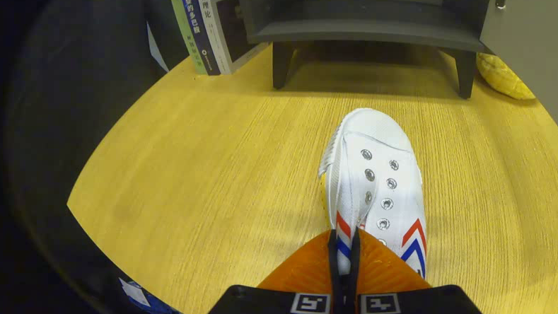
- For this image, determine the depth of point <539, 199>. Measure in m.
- Somewhere near 0.136 m.
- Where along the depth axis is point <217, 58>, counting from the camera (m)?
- I'd say 0.450 m.
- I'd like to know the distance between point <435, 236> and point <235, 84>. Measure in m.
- Somewhere around 0.438 m.
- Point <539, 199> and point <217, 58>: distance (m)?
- 0.623 m or so.
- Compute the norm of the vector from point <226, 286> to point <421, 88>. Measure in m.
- Estimated: 0.415 m.
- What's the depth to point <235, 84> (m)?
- Its depth is about 0.440 m.
